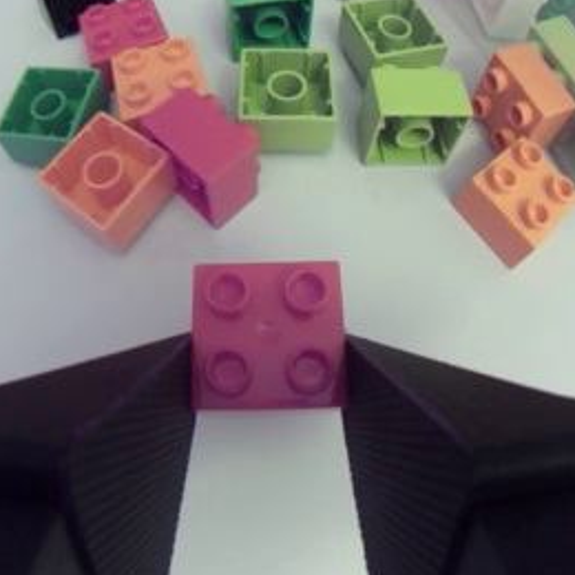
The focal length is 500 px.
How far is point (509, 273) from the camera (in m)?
0.159
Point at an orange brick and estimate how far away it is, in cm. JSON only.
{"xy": [514, 202], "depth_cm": 15.0}
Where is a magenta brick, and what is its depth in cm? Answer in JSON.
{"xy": [268, 323], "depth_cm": 9.3}
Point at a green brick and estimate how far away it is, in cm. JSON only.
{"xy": [58, 98], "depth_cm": 16.4}
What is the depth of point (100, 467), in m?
0.050
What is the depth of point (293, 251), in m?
0.162
